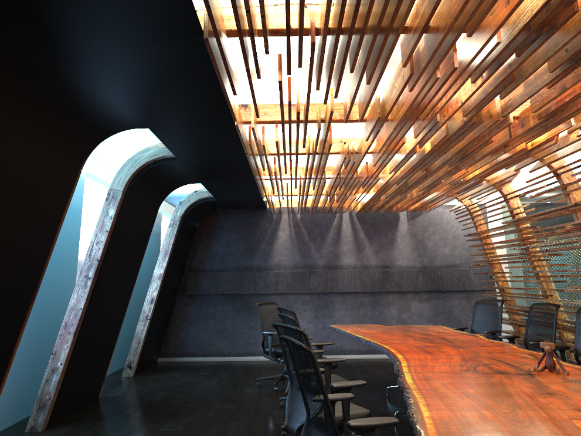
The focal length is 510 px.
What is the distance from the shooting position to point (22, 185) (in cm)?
407

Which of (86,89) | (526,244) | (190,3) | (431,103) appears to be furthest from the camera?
(526,244)

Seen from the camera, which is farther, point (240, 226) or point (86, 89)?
point (240, 226)

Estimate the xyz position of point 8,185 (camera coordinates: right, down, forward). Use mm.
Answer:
(-2133, -247, 3879)

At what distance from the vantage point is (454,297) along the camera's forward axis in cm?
1107

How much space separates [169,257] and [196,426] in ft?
13.0

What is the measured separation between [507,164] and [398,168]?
1344 mm

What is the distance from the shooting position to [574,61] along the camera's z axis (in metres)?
3.25

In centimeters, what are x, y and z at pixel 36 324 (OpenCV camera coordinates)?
(-322, 133, 675)

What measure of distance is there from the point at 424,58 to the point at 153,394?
6.47m

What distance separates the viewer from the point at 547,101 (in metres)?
4.04

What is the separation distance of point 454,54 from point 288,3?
140cm

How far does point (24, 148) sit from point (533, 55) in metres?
3.79

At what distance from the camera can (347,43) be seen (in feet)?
9.55

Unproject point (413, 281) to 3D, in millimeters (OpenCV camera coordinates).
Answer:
(2560, 1299, 11087)

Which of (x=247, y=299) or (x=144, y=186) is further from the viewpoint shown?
(x=247, y=299)

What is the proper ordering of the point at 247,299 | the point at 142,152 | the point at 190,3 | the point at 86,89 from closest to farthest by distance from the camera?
the point at 190,3 → the point at 86,89 → the point at 142,152 → the point at 247,299

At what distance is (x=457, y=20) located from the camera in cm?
282

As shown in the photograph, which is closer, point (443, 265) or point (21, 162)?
point (21, 162)

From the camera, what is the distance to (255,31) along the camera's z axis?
2897mm

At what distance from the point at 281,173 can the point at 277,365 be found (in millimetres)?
4614

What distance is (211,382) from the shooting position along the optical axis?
870cm

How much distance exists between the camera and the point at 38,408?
19.8 feet
